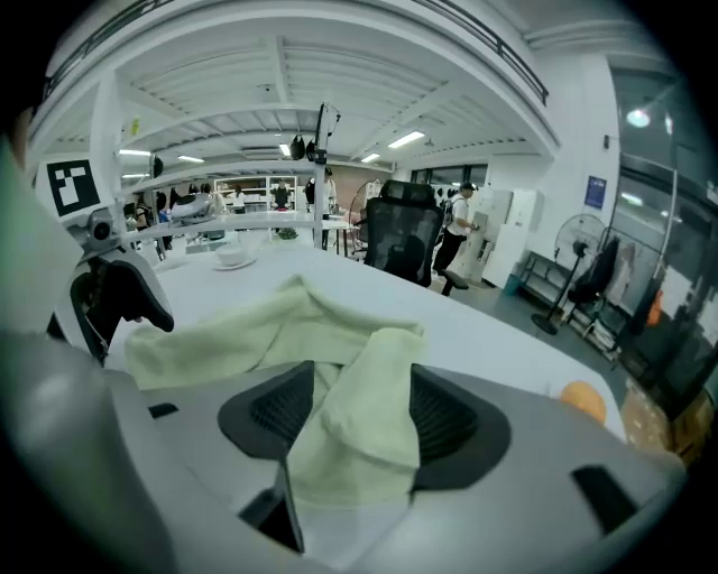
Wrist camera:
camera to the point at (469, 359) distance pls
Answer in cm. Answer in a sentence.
From the lens, the point at (469, 359) is about 23.3 cm away.
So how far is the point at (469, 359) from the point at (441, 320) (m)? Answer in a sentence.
Between the point at (469, 359) and the point at (441, 320), the distance is 0.103 m.
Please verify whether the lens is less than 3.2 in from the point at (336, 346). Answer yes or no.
no
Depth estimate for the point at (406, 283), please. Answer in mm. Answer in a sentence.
The camera sees the point at (406, 283) at a depth of 461 mm.
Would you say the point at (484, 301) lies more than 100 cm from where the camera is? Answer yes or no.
yes
